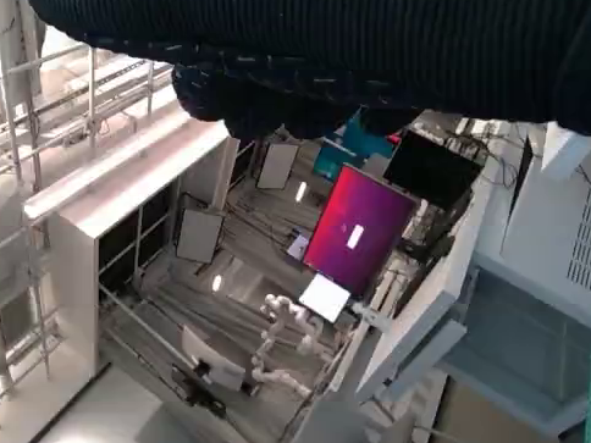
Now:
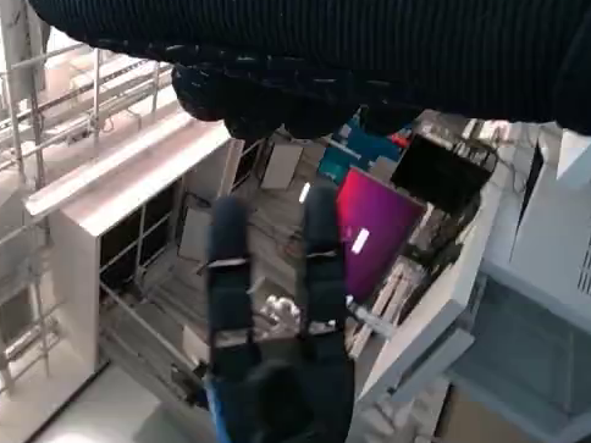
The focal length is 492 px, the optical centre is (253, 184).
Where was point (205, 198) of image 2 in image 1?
[202, 198]
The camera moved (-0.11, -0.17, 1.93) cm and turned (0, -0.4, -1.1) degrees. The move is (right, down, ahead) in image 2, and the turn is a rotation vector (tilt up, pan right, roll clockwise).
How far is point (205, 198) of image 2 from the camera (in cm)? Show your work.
In image 1: (202, 198)
Lens distortion: small
Corrected for the turn = (202, 198) rotated by (0, 0.4, 1.1) degrees = (205, 197)
Disparity in y = 197 - 198 = -1 px, too small to triangulate
Depth ≈ 381.5 cm
